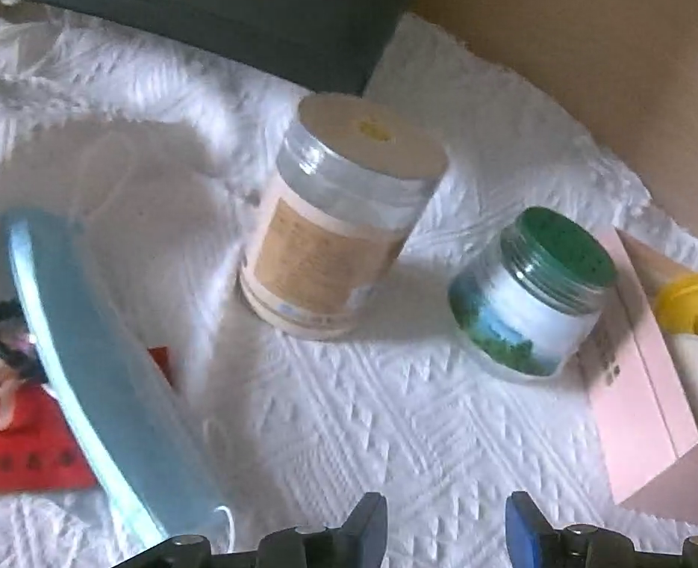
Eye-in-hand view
the green lid observed depth = 29 cm
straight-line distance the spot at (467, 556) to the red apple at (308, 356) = Not found
the spot at (366, 170) → the spot at (445, 513) length = 15 cm
open pink box in frame = Yes
